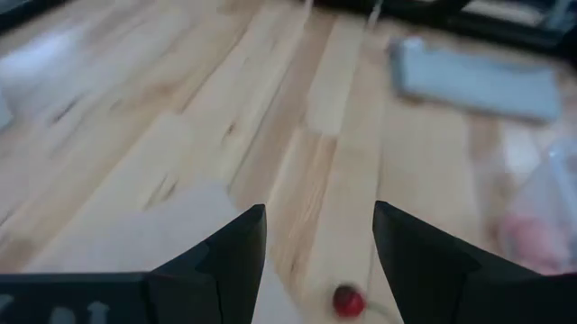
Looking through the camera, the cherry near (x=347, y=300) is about 18.4 cm away.
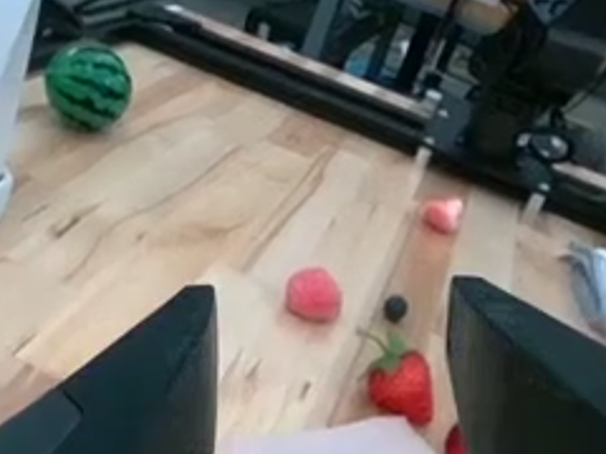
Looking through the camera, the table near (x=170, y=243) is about 48.5 cm away.
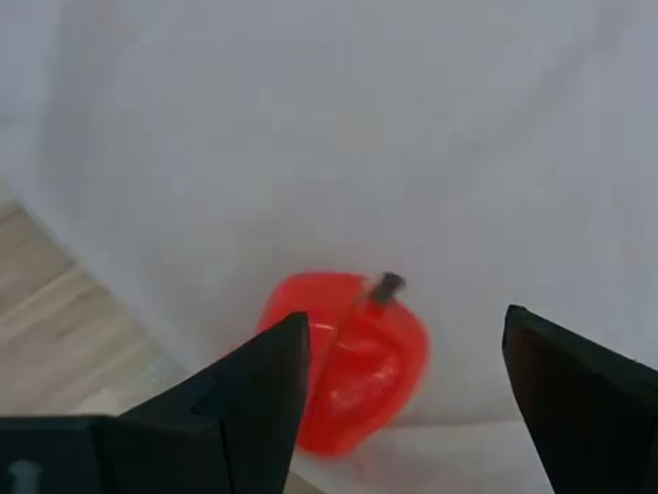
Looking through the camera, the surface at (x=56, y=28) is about 19.3 cm away.
